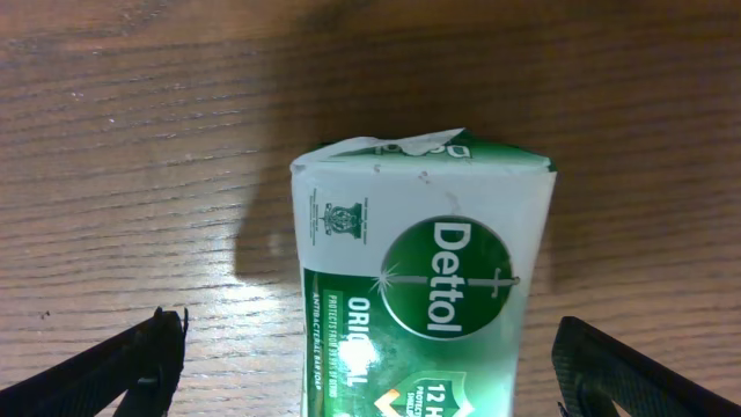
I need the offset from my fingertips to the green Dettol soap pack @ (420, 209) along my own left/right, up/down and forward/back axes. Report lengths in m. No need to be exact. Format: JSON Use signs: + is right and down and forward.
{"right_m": 0.01, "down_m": -0.04, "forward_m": 0.00}
